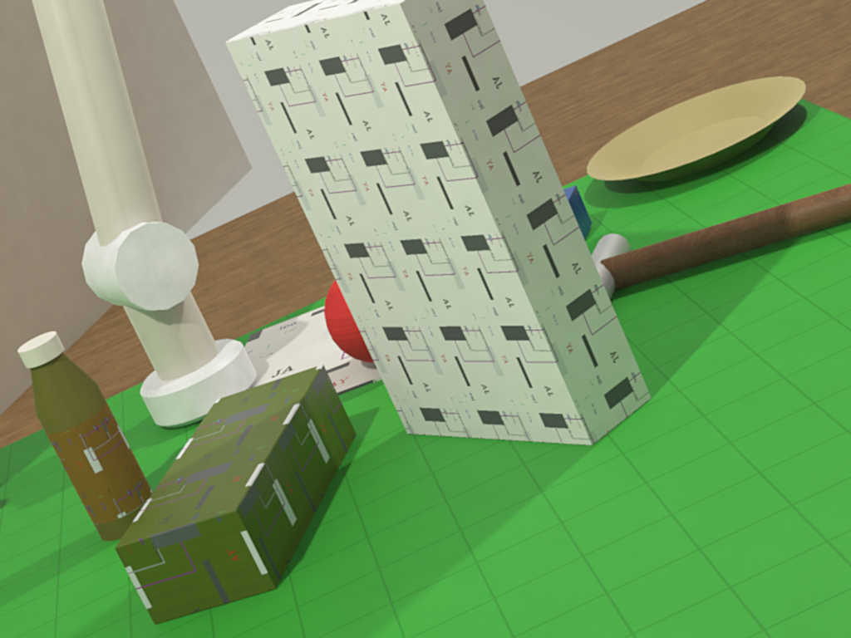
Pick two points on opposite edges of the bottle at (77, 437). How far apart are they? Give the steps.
True size ≈ 4.8 cm
Edge pixels: (54, 450), (114, 418)
Size in pixels = √((114 - 54)² + (450 - 418)²) = 68 px
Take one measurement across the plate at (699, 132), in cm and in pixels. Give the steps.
True size ≈ 19.3 cm
Edge pixels: (591, 176), (804, 91)
Size in pixels = √((804 - 591)² + (176 - 91)²) = 229 px
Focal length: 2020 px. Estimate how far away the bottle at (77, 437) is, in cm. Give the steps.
Distance from the camera = focal length · true size / size in pixels = 2020 · 4.8 / 68 = 142.6 cm
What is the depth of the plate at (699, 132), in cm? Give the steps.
Distance from the camera = focal length · true size / size in pixels = 2020 · 19.3 / 229 = 170.2 cm
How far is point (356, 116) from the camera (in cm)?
125.3
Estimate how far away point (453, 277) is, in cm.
126.7
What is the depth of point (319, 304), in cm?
180.3
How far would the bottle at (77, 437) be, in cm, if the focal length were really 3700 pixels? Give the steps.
Distance from the camera = focal length · true size / size in pixels = 3700 · 4.8 / 68 = 261.2 cm
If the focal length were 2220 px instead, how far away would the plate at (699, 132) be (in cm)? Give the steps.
Distance from the camera = focal length · true size / size in pixels = 2220 · 19.3 / 229 = 187.1 cm
